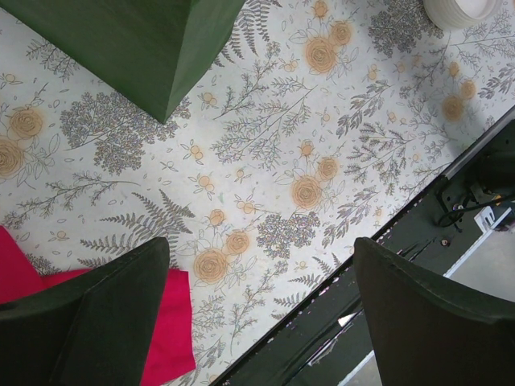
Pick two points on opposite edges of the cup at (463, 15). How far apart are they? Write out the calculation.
Actual size ~ 8.5 cm
Edges: (428, 15), (492, 15)
Size in pixels = 492 - 428 = 64 px
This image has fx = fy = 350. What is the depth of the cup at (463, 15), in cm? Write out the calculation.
Depth = focal length * actual size / size in pixels = 350 * 8.5 / 64 = 46.5 cm
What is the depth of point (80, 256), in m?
0.36
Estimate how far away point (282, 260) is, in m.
0.43
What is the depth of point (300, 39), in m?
0.42
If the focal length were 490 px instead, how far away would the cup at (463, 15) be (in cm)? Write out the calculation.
Depth = focal length * actual size / size in pixels = 490 * 8.5 / 64 = 65.1 cm
